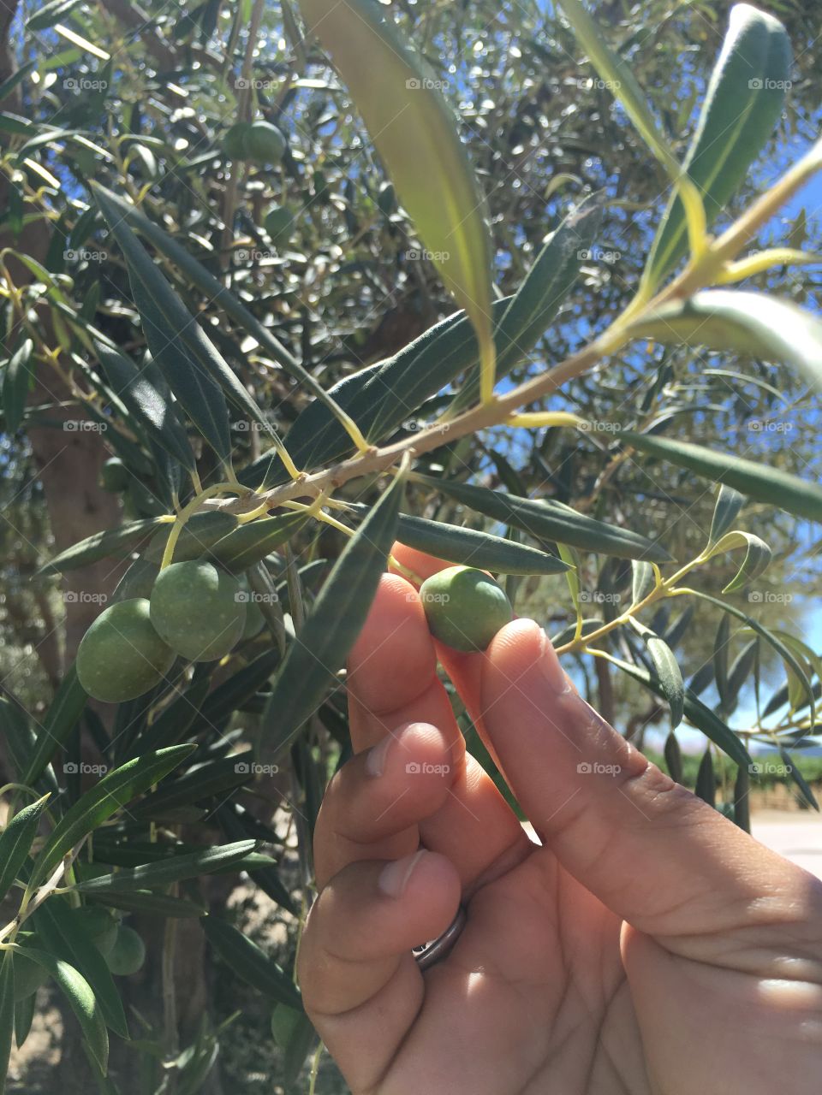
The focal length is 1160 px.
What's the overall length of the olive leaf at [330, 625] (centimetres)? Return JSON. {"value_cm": 5.0}
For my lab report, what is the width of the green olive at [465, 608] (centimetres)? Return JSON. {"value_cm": 1.6}
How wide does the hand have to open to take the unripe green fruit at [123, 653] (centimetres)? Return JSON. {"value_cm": 1.8}
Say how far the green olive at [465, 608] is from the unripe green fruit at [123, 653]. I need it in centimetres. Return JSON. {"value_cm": 6.7}
